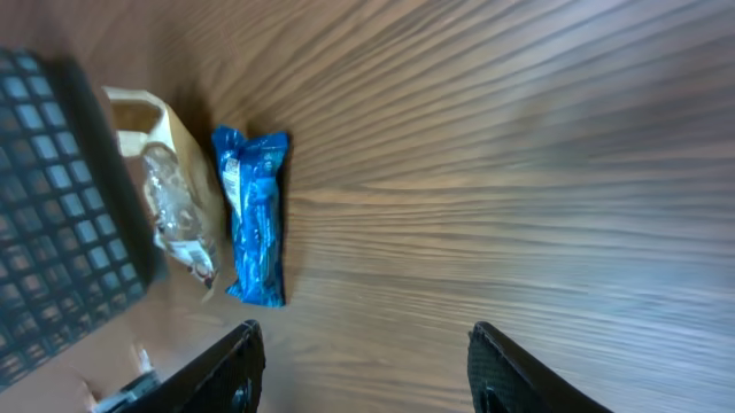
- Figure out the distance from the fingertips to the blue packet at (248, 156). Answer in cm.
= 21.7
